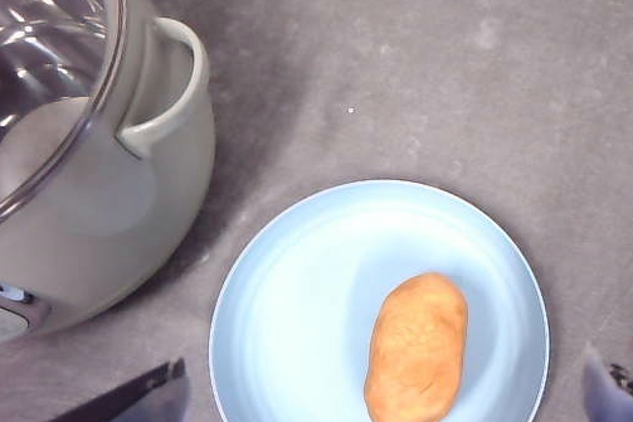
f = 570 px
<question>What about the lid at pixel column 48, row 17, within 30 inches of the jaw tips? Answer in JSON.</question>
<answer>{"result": true}</answer>
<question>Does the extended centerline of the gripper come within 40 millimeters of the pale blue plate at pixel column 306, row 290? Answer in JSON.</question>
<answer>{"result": false}</answer>
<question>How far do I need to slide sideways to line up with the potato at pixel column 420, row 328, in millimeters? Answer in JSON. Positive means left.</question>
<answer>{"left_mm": -16}</answer>
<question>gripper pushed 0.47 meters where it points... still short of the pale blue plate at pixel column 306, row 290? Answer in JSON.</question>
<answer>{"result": false}</answer>
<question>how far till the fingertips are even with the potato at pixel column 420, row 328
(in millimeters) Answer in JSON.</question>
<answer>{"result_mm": 163}</answer>
